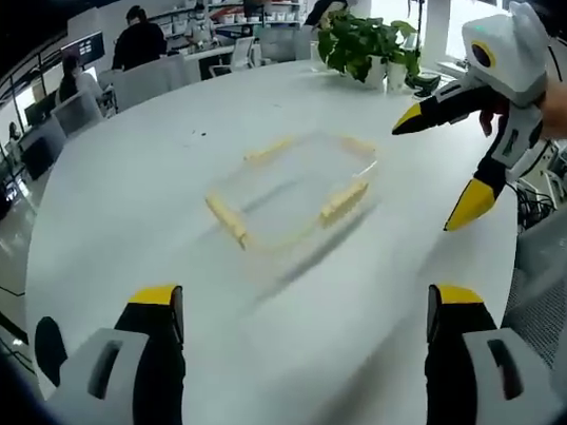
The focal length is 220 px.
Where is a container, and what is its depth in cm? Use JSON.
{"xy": [297, 192], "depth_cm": 29.9}
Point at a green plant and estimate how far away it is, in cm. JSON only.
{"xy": [347, 44], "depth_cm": 62.2}
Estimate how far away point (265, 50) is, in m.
2.101
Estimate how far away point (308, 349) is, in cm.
15.1
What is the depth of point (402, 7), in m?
3.336
